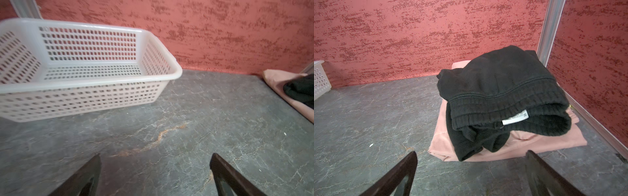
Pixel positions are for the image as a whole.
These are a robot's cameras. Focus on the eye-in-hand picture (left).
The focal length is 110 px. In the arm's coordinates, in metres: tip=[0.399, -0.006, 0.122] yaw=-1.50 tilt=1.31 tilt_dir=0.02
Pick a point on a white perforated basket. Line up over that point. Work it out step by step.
White perforated basket: at (101, 81)
Going straight down, the gripper lands at: (143, 191)
Offset right in the image ≈ -0.076 m
Offset up in the image ≈ 0.098 m
Image right, in the arm's axes = (cos(yaw), sin(yaw)) = (cos(-1.50), sin(-1.50)) = (0.071, -0.997)
Image up, in the arm's axes = (-sin(yaw), cos(yaw)) = (0.997, 0.071)
Move = offset right · image right + offset up · image up = -0.076 · (0.071, -0.997) + 0.098 · (0.997, 0.071) = (0.092, 0.083) m
New position = tip + move = (0.399, -0.006) + (0.092, 0.083) = (0.491, 0.077) m
Length of the move = √(0.092² + 0.083²) = 0.124 m
Lined up already (within 0.02 m)? 0.124 ≥ 0.02, so no
